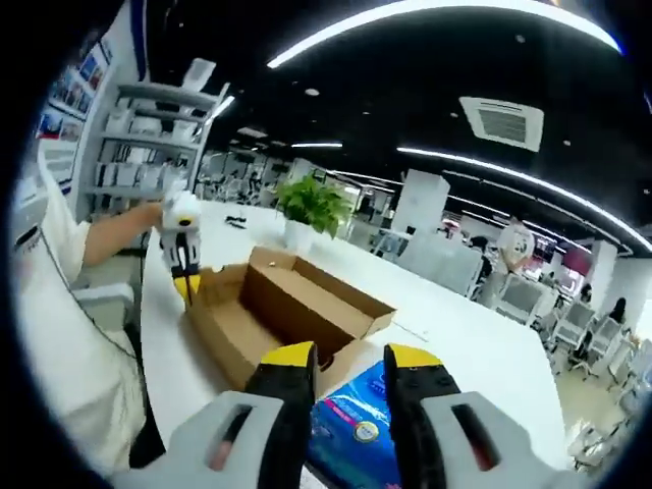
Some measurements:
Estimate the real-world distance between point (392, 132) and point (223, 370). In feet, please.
14.0
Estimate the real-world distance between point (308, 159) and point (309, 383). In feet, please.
20.6
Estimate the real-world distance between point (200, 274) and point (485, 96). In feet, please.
8.9
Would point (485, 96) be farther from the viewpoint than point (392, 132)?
No.
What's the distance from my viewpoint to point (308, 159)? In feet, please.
18.7
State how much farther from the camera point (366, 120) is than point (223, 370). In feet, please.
10.5
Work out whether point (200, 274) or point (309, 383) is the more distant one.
point (200, 274)
